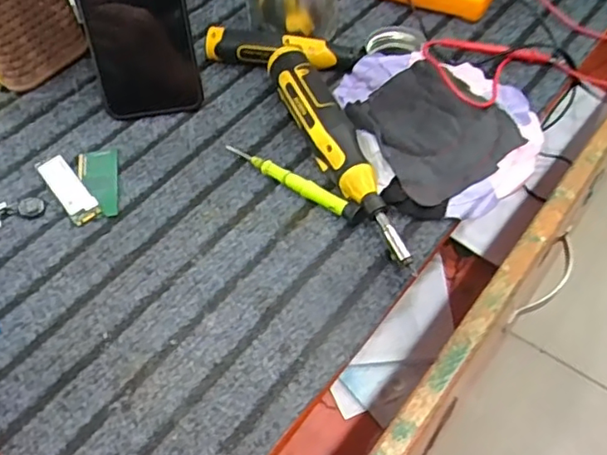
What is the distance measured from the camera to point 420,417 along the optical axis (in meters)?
0.356

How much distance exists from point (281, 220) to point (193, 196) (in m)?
0.072

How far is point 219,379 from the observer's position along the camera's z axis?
372 millimetres

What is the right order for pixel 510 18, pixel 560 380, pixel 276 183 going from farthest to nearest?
pixel 560 380 > pixel 510 18 > pixel 276 183

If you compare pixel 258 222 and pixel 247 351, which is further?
pixel 258 222

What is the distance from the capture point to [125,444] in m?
0.348

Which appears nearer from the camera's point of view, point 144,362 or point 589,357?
point 144,362

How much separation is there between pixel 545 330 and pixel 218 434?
3.170 feet

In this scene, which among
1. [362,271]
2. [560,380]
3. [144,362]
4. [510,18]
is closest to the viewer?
[144,362]

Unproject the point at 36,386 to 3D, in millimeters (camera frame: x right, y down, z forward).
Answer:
(-163, 97, 372)

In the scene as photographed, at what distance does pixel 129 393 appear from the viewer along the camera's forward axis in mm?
367

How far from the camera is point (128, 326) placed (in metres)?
0.395

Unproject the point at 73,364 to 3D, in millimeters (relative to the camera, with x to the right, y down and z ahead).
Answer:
(-144, 86, 380)

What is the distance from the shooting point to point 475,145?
1.597 ft

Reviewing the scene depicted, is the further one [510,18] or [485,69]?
[510,18]

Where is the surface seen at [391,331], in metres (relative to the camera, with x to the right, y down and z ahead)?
(0.083, 0.098, 0.578)

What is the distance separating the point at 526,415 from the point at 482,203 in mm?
808

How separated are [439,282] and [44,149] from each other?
385 millimetres

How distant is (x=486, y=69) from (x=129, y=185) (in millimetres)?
334

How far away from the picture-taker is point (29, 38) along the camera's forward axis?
52.2 cm

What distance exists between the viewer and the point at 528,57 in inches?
22.20

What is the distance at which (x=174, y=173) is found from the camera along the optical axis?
48.1 centimetres

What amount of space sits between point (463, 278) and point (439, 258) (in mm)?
32
